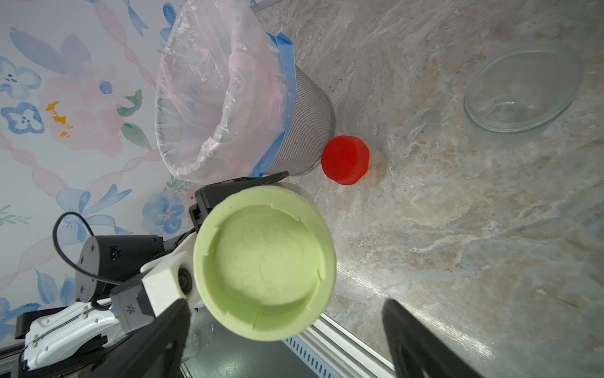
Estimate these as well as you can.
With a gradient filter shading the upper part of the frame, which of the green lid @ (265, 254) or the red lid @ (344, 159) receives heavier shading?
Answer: the red lid
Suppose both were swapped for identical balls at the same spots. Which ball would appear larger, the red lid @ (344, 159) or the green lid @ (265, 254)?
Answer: the green lid
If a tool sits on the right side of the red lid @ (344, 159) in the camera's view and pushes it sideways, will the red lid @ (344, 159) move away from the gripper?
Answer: no
